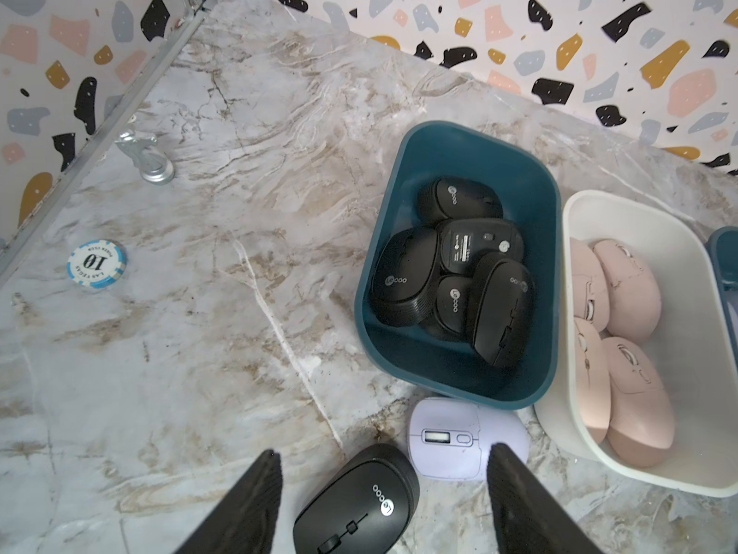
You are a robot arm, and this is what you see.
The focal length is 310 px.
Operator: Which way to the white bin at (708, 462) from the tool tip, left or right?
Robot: Right.
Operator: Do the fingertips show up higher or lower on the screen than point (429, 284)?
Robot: Lower.
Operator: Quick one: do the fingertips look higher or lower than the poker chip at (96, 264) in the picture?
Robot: Lower.
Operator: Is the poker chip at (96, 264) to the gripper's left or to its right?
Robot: Left.
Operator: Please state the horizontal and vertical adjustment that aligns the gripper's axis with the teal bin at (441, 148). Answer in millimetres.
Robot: Right by 66 millimetres / up by 63 millimetres.
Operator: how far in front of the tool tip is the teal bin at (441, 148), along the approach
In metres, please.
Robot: 0.291 metres.
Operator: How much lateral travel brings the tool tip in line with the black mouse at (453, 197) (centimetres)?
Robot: Right by 7.8 centimetres.
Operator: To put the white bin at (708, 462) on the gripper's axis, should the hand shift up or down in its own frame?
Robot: Down.
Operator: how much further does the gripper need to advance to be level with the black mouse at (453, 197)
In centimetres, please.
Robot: 26.5 centimetres.
